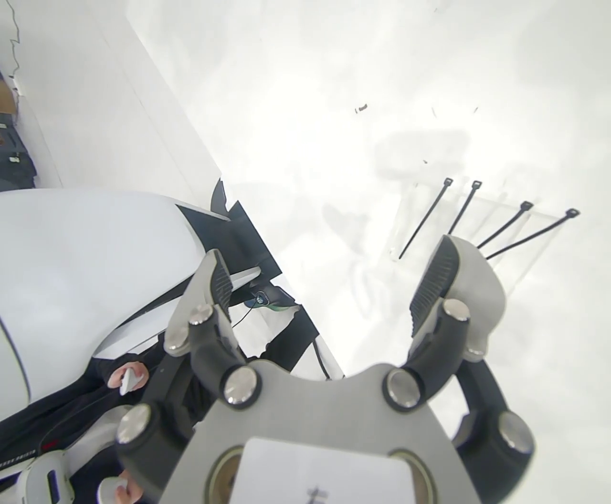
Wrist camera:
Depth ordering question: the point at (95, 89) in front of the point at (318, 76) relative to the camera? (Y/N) N
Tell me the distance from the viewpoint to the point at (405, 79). 6.8 in
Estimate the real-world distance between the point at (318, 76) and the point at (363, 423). 9.9 in
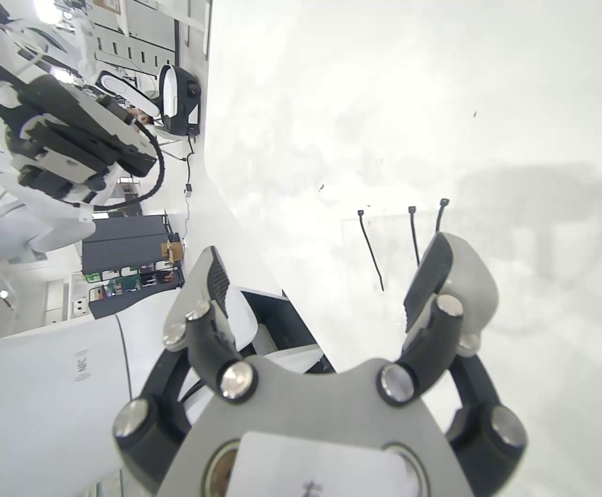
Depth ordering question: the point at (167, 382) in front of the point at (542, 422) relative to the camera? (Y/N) Y
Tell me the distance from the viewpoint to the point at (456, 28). 6.0 in
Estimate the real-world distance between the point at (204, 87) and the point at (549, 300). 117.3 in
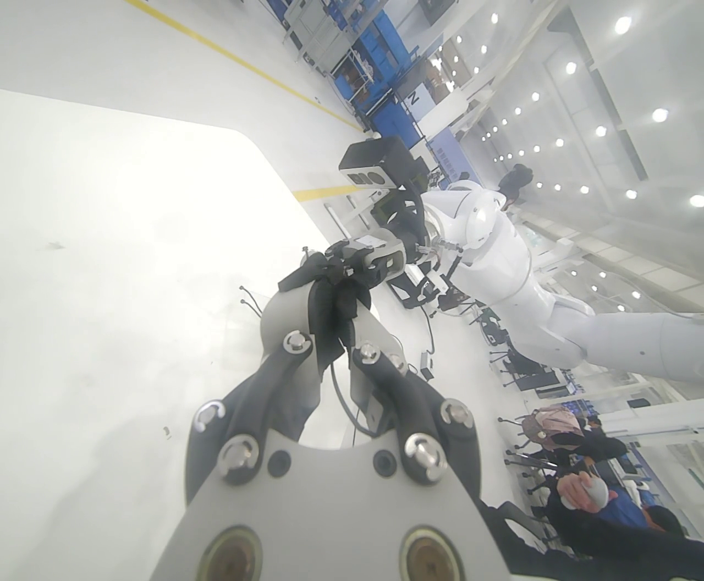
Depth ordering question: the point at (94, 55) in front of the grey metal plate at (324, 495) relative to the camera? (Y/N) N
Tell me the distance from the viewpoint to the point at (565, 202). 203.2 in
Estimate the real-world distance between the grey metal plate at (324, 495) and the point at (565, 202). 285.1 in
